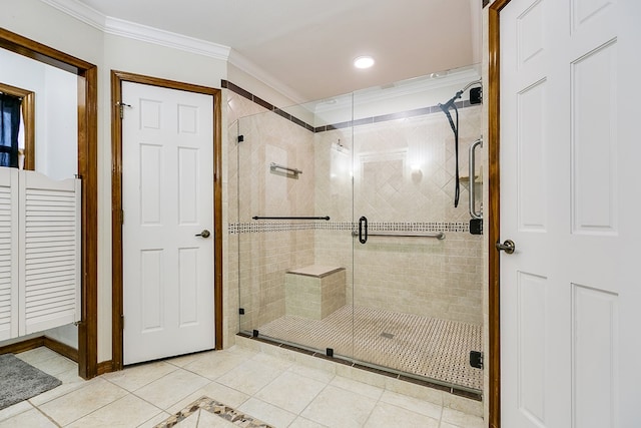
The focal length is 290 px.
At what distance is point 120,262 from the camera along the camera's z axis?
6.68 feet

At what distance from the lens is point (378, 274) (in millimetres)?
2992

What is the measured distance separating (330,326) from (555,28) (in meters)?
2.40

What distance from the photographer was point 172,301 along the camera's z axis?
2225 mm

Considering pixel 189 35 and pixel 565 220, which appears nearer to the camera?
pixel 565 220

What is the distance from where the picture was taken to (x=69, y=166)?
7.07 ft

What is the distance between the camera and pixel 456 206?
104 inches

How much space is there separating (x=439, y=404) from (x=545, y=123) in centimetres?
152

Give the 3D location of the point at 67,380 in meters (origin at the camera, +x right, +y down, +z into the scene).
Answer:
(-1.65, 1.08, 1.90)

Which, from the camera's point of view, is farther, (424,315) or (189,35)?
(424,315)

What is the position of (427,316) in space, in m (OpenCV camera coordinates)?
(1.02, 0.98, 2.79)

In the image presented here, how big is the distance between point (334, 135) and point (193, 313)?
2.09 m

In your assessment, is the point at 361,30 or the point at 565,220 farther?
the point at 361,30

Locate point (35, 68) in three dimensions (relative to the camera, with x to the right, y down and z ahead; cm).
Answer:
(-225, -115, 230)

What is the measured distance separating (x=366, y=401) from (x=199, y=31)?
2.74 m

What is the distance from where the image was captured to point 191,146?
2.29 m

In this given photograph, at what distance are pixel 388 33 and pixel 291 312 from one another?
8.38 feet

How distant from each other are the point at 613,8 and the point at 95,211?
2.66 metres

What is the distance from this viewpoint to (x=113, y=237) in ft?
6.61

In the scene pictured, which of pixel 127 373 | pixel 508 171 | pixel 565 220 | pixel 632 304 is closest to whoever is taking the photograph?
pixel 632 304

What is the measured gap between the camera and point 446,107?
256 centimetres

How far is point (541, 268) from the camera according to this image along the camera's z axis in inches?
44.0

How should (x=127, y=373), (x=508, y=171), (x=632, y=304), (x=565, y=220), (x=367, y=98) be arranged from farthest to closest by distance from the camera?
(x=367, y=98), (x=127, y=373), (x=508, y=171), (x=565, y=220), (x=632, y=304)
